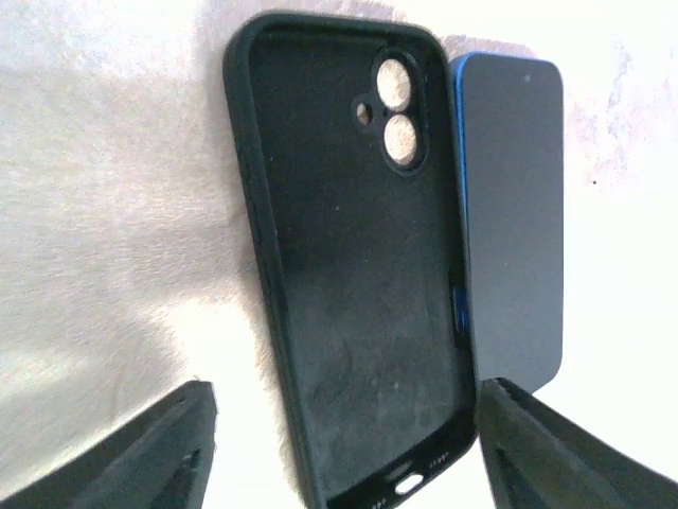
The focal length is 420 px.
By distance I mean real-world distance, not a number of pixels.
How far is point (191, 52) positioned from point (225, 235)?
1.79 inches

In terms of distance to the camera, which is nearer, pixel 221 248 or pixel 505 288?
pixel 221 248

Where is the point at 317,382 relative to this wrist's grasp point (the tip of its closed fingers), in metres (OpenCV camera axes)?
(-0.008, 0.005, 0.031)

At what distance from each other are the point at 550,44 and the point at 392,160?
0.392 feet

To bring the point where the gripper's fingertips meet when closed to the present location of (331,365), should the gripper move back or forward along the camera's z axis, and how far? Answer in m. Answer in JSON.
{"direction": "forward", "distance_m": 0.033}

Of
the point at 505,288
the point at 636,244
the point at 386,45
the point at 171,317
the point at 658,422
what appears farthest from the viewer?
the point at 658,422

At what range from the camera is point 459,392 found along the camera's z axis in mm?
164

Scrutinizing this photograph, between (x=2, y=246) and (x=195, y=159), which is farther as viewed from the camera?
(x=195, y=159)

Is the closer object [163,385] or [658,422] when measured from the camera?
[163,385]

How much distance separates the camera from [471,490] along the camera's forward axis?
18.1cm

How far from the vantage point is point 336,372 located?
13.0 cm

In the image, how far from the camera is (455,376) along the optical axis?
6.38 inches

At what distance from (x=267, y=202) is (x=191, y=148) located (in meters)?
0.022

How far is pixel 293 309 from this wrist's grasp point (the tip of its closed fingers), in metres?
0.032

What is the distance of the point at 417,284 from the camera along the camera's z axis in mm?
148

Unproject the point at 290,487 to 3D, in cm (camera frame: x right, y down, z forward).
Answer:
(-1.5, 7.1, 12.6)

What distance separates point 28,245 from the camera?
84mm

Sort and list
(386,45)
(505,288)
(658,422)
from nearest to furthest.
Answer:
(386,45) < (505,288) < (658,422)

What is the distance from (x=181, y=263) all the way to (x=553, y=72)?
17.4cm

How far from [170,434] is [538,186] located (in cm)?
17.2

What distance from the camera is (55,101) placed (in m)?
0.085

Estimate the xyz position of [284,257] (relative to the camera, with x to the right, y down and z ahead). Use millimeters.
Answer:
(-15, 0, 113)

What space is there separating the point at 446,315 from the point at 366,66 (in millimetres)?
92

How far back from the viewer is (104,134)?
9.0 centimetres

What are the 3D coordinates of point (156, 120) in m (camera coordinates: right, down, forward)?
(-0.043, -0.032, 0.096)

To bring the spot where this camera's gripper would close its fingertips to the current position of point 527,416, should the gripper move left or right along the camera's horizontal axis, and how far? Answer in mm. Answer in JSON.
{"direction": "right", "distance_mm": 31}

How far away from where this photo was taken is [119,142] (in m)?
0.092
